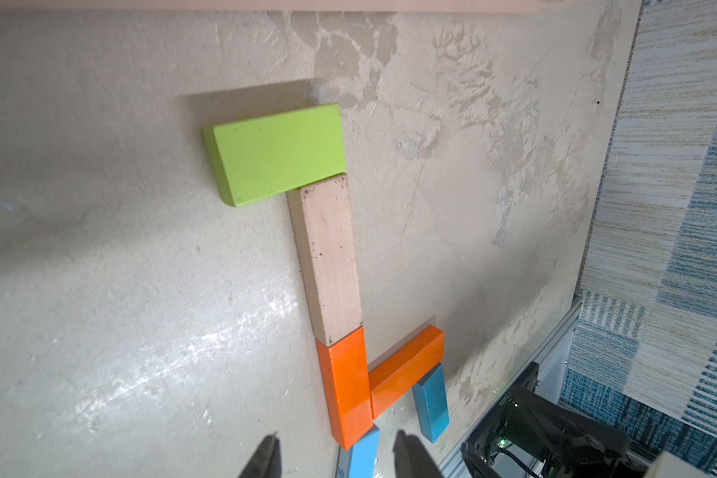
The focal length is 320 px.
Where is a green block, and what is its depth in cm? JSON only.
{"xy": [272, 153], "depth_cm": 12.7}
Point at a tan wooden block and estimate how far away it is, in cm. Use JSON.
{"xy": [319, 202], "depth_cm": 15.0}
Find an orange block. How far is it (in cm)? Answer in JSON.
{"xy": [416, 358], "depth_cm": 25.2}
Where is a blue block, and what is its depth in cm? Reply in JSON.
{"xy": [357, 458], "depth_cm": 23.6}
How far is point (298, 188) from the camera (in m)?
0.143
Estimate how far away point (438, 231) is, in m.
0.239
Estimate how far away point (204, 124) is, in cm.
12.0
